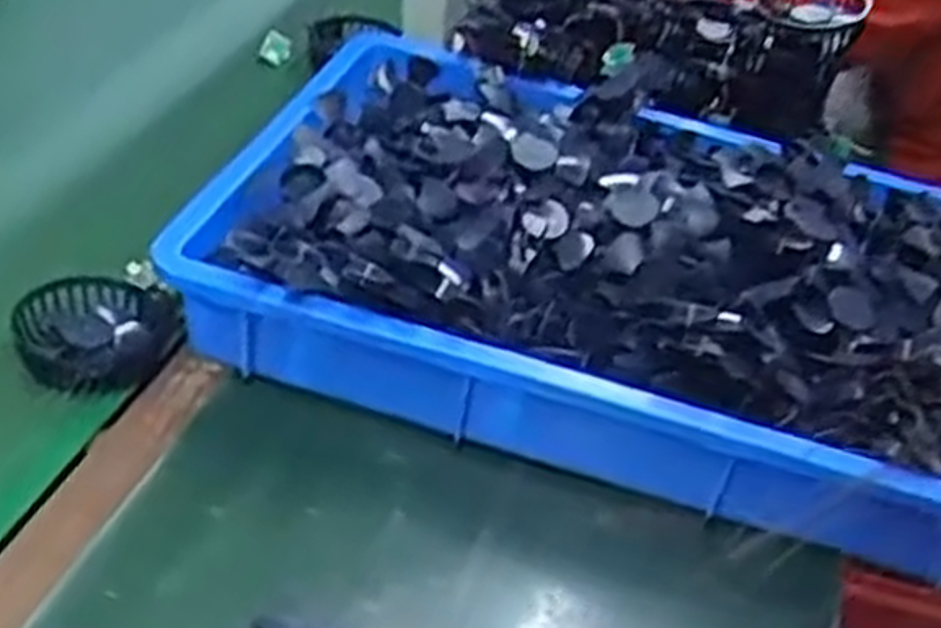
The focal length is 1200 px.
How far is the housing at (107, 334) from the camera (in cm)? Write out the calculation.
Endpoints: (11, 332), (182, 332)
Actual size ≈ 10.9 cm
Size in pixels = 182 - 11 = 171 px
Depth = focal length · actual size / size in pixels = 1200 · 10.9 / 171 = 76.5 cm
